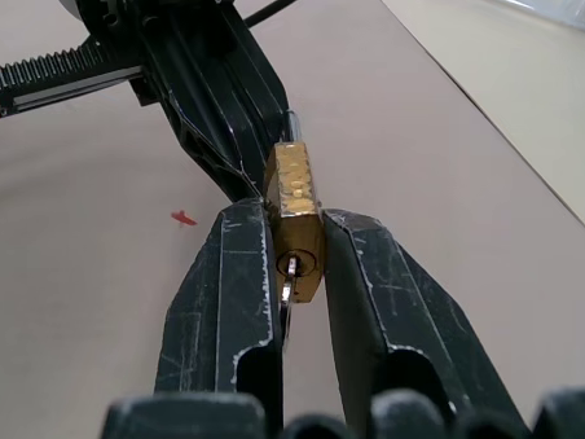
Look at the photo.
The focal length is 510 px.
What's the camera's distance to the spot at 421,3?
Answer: 0.414 m
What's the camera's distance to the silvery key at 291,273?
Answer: 0.098 m
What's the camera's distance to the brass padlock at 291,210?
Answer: 0.095 m
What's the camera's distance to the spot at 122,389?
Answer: 0.221 m
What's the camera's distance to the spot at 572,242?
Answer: 0.280 m
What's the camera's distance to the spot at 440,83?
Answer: 0.357 m
